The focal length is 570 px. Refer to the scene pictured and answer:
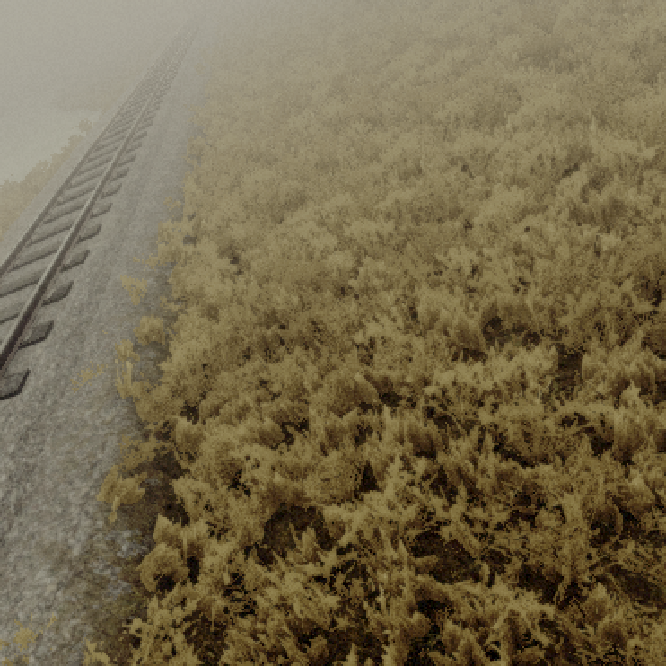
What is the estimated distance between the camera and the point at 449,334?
5.75 meters

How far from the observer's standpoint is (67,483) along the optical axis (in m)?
5.00

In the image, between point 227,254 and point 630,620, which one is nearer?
point 630,620

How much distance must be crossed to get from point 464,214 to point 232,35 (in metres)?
29.4

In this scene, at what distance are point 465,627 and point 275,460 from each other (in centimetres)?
188

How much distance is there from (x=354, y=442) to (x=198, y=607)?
5.83 ft

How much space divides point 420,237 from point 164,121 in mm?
13703

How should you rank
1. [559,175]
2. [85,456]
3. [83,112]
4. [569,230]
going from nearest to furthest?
[85,456] → [569,230] → [559,175] → [83,112]

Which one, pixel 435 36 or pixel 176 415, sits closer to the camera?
pixel 176 415

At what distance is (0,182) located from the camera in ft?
88.8

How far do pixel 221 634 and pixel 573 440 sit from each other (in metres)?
2.85

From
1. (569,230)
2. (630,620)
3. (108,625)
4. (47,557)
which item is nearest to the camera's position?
(630,620)

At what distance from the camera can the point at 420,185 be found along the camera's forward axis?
8060 millimetres

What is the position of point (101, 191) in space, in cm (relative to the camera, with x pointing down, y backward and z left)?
(-326, -1276, 537)

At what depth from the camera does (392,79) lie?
13.4 metres

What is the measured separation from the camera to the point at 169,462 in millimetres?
5384

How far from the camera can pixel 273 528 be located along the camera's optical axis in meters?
4.61

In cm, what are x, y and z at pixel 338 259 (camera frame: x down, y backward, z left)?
(-87, -714, -1)

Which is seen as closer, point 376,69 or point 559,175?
point 559,175

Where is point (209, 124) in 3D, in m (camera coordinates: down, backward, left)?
(-5.64, -15.68, 3.47)

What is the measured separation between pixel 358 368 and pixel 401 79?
28.6 feet
